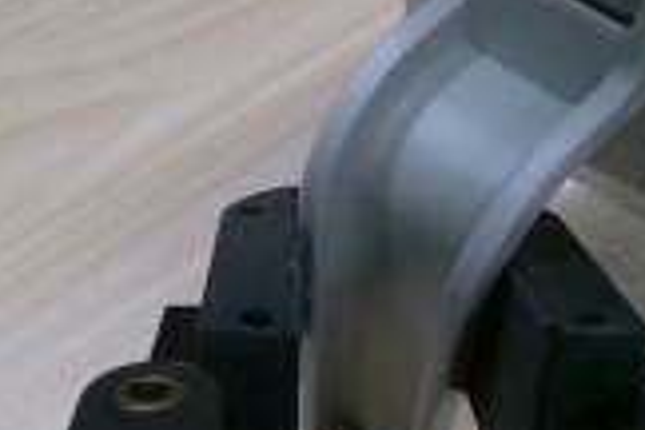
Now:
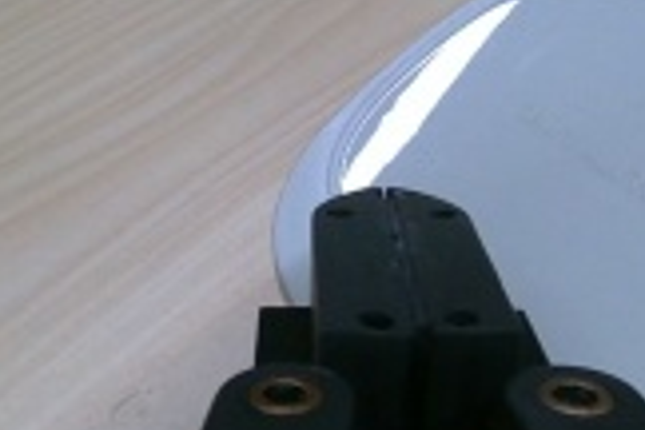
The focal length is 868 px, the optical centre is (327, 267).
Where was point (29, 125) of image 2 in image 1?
out of view
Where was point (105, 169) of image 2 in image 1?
out of view
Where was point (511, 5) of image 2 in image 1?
out of view
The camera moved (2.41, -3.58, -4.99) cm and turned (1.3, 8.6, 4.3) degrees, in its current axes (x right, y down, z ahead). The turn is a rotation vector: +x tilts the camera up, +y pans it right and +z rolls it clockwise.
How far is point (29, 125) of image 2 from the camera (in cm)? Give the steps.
Match in image 1: out of view, so can't triangulate
Estimated depth ~ 28.5 cm
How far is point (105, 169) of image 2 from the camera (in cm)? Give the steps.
Match in image 1: out of view, so can't triangulate
Estimated depth ~ 27.6 cm
